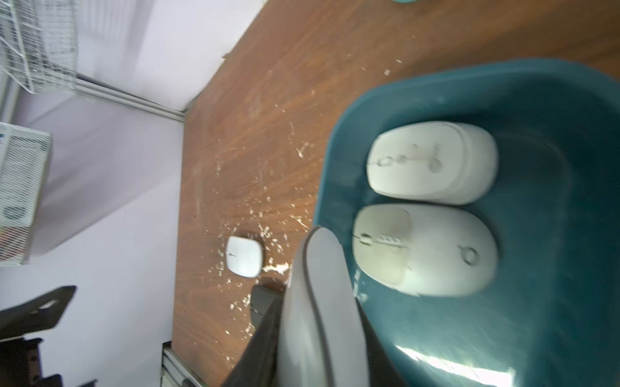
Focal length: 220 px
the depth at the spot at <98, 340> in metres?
0.556 m
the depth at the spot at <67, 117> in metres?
0.606 m
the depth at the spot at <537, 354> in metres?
0.135 m
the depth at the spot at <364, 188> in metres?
0.223 m
